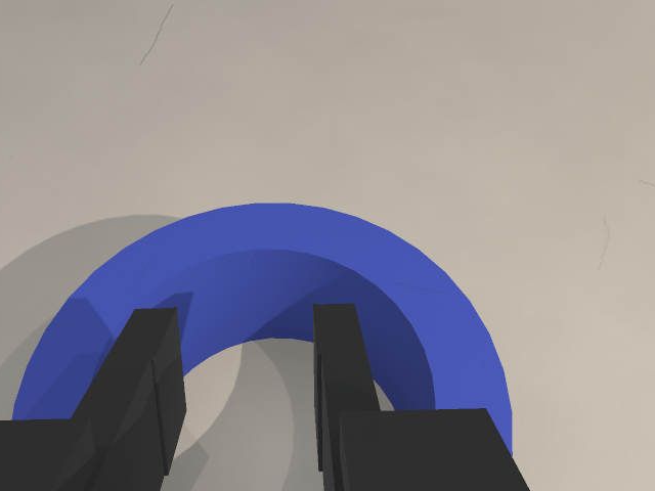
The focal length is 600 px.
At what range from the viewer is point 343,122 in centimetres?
25.4

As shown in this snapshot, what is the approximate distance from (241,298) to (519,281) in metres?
0.097

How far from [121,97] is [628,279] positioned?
0.217 metres

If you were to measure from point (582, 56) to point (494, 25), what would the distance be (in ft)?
0.145

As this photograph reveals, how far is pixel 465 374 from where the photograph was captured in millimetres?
133

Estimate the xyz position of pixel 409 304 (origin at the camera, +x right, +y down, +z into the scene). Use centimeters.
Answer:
(2.0, 1.4, 14.4)

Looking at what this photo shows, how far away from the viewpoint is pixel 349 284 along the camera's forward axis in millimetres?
155

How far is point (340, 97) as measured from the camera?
0.865 feet

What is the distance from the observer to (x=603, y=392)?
0.182m

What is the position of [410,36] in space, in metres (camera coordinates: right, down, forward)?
(0.040, -0.101, 0.291)

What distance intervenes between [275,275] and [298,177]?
80 millimetres

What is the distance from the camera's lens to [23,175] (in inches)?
9.22

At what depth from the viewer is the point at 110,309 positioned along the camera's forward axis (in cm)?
14.2

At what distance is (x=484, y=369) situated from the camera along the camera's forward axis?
13.4 cm

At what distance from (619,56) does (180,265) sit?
23.5 cm

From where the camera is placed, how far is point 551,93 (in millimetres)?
265

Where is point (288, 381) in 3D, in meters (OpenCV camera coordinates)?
(-0.012, 0.042, 0.183)
